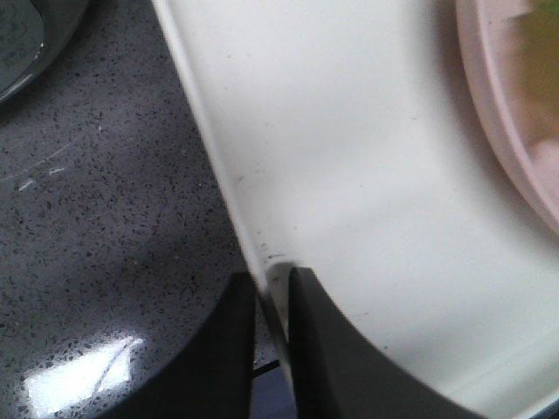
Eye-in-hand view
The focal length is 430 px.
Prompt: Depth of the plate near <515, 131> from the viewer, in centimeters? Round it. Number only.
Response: 12

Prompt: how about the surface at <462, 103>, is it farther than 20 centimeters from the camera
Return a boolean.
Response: False

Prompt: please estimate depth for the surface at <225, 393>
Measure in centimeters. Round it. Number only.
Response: 6

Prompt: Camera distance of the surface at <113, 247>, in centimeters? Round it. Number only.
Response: 25

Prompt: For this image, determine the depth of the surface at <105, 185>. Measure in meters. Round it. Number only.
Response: 0.25

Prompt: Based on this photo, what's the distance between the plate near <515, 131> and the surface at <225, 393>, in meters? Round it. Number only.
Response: 0.11

